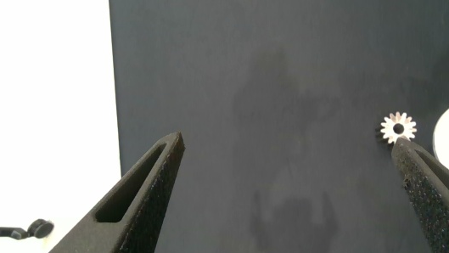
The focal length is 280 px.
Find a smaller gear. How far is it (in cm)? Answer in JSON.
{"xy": [398, 126], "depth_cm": 40.9}
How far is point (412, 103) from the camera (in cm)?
43.3
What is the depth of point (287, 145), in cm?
44.6
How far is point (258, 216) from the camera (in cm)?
43.8
